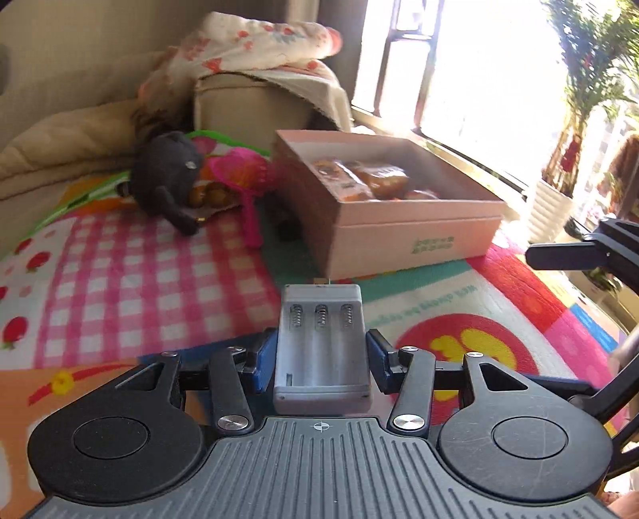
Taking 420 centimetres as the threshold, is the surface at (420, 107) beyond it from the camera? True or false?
false
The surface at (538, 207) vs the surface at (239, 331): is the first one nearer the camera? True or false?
false
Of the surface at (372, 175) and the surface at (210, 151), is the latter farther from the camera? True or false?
true
